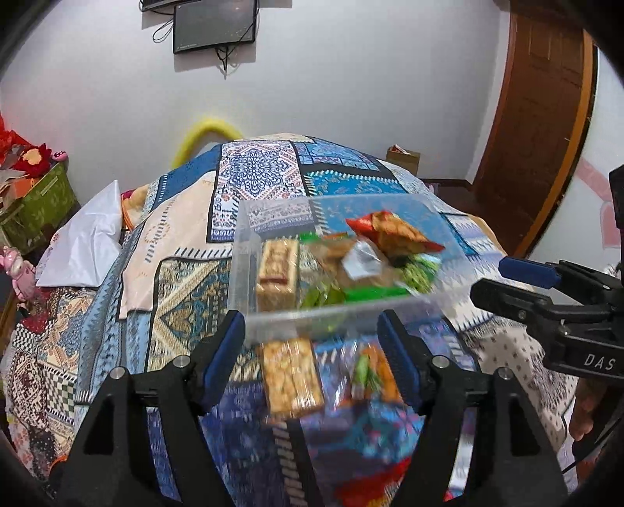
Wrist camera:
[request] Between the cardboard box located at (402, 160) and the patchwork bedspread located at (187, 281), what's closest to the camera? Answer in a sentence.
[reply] Of the cardboard box located at (402, 160) and the patchwork bedspread located at (187, 281), the shallower in depth is the patchwork bedspread.
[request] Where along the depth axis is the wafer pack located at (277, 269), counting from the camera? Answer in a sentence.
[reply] Along the camera's viewing axis, the wafer pack located at (277, 269) is 9.4 in out.
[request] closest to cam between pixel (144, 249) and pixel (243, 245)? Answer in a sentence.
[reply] Weighing pixel (144, 249) against pixel (243, 245) for camera distance, the nearer is pixel (243, 245).
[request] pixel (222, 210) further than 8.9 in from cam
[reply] yes
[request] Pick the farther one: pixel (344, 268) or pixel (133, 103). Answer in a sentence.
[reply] When pixel (344, 268) and pixel (133, 103) are compared by camera distance, the farther is pixel (133, 103).
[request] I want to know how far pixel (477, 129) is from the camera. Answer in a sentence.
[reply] The estimated depth of pixel (477, 129) from the camera is 59.0 in.
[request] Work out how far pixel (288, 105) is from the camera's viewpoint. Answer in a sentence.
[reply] Relative to the camera, pixel (288, 105) sits at a depth of 43.9 in.
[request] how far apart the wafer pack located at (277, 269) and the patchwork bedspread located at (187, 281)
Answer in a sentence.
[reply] Taking depth into account, the wafer pack located at (277, 269) and the patchwork bedspread located at (187, 281) are 6.0 in apart.
